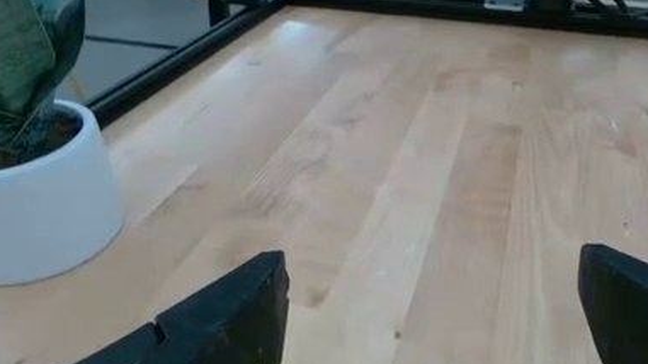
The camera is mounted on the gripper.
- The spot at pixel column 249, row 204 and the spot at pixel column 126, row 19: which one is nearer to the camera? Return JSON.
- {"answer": "spot at pixel column 249, row 204"}
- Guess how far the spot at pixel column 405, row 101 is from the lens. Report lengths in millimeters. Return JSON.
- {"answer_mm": 517}
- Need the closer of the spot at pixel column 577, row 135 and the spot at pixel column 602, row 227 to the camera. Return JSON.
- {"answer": "spot at pixel column 602, row 227"}
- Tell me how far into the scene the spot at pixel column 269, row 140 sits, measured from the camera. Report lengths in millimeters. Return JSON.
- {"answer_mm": 464}
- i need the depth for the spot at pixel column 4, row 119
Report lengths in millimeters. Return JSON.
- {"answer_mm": 310}
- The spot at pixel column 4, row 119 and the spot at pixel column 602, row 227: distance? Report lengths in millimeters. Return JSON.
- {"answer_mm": 362}
